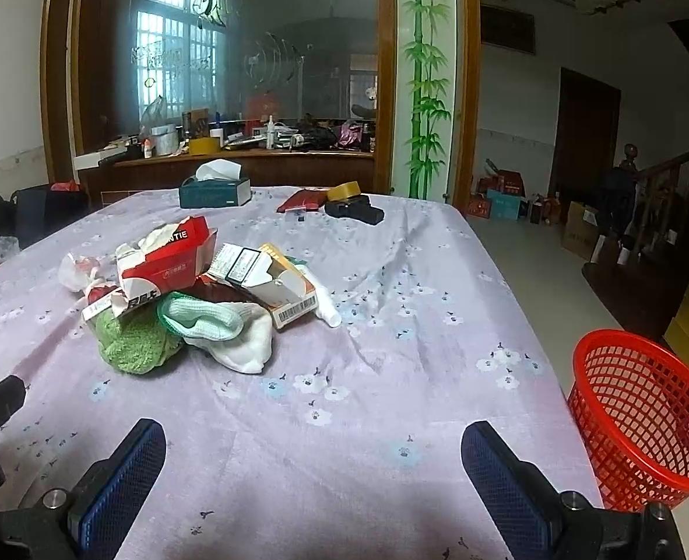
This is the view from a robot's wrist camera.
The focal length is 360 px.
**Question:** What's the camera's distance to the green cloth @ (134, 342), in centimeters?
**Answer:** 23.4 cm

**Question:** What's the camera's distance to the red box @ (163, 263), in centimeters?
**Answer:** 21.9 cm

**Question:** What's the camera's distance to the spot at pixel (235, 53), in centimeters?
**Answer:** 107.6 cm

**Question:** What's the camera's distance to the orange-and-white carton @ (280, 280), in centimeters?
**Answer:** 29.6 cm

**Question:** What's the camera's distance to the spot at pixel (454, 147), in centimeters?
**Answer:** 107.3 cm

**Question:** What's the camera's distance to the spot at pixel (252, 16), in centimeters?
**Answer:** 100.2 cm

